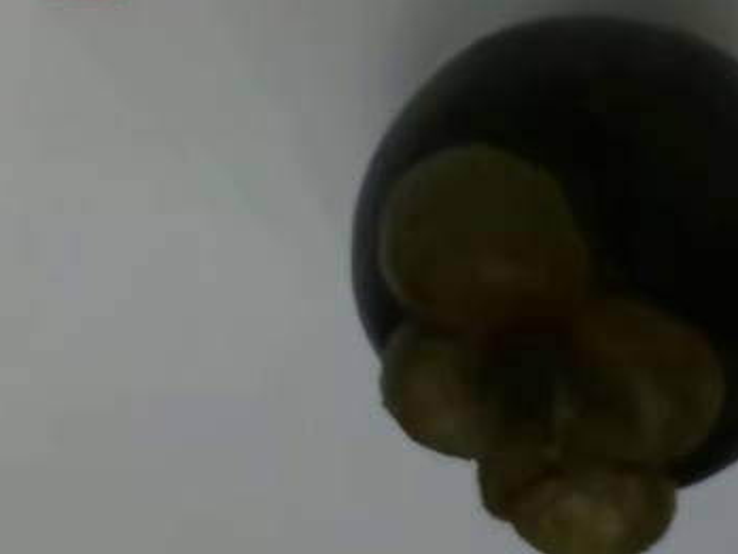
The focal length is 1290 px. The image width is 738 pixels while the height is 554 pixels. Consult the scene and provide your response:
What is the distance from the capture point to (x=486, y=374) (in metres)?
0.157

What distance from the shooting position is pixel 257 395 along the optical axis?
0.237 metres

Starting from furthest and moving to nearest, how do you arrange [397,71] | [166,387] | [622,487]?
[166,387] > [397,71] > [622,487]

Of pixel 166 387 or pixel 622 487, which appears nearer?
pixel 622 487

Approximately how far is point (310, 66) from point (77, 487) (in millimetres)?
100

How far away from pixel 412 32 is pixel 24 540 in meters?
0.131

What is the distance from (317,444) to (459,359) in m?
0.089

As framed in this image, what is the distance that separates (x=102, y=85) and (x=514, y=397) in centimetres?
8.9

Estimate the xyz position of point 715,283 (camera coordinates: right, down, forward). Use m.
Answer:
(0.044, 0.001, 0.165)

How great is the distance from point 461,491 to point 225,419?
0.047m

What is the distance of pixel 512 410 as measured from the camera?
0.156 m

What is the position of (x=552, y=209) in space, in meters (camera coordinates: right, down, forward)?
(0.023, -0.009, 0.162)

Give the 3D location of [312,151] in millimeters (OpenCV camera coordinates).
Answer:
(-9, -20, 210)

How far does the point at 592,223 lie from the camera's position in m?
0.164

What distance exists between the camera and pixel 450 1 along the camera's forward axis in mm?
194

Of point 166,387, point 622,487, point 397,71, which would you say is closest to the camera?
point 622,487

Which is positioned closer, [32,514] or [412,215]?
[412,215]

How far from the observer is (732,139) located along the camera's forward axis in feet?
0.569

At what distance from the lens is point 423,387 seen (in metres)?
0.159

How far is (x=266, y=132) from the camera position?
0.682 feet

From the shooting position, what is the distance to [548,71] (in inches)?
6.95

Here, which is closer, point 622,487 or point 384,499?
point 622,487

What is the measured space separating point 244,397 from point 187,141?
0.172 ft
